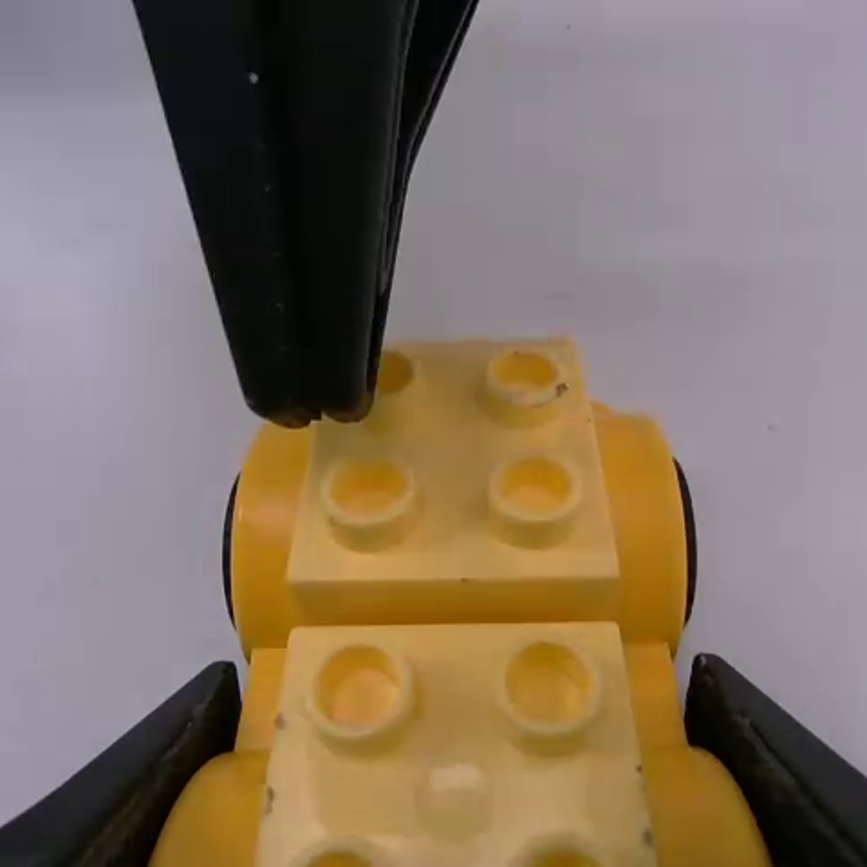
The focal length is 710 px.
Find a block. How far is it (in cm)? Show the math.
Location: (434, 745)
Endpoints: (275, 745), (636, 745)
Size in the image = 636 - 275 = 361 px
Actual size ~ 3.3 cm
Depth = focal length * actual size / size in the image = 710 * 3.3 / 361 = 6.5 cm
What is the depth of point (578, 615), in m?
0.072
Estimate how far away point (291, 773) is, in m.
0.062
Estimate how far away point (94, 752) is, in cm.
10.0
